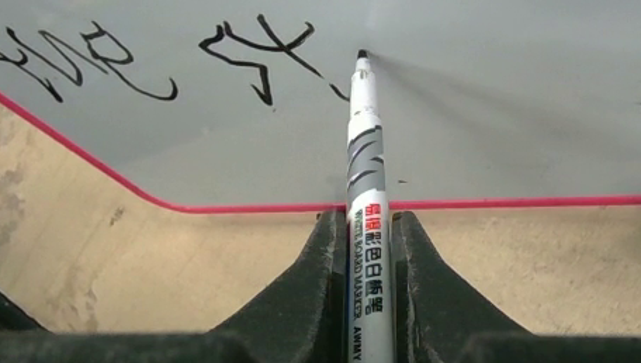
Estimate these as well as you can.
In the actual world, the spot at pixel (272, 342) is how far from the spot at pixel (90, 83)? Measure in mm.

210

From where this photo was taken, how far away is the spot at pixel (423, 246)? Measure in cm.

11.6

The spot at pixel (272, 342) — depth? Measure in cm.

7.5

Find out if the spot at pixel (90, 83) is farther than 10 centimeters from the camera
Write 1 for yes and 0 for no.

1

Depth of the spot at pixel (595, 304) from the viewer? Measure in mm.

262

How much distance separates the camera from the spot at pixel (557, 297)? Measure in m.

0.270

